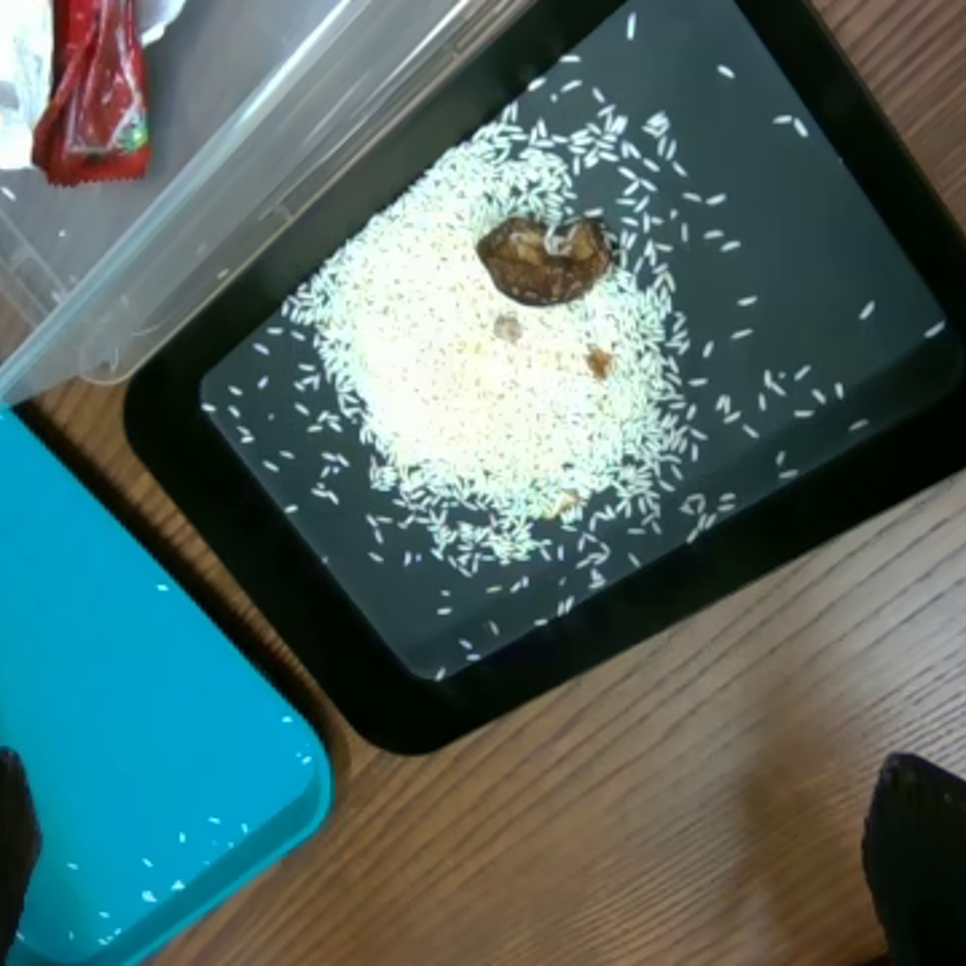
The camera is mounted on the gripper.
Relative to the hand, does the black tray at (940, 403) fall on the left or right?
right

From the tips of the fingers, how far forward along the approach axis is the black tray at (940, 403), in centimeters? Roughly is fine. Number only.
20

